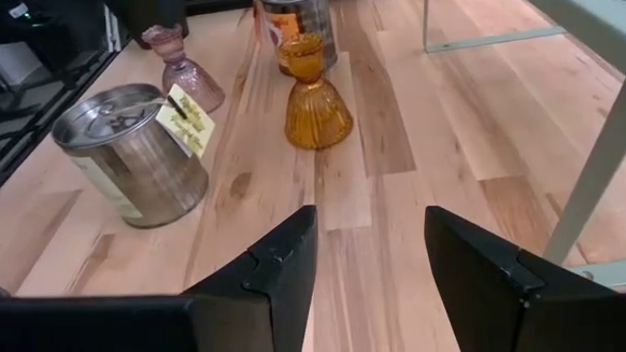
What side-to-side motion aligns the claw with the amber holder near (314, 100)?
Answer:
4.0 cm to the left.
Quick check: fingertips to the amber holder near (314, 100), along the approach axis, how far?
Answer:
22.3 cm.
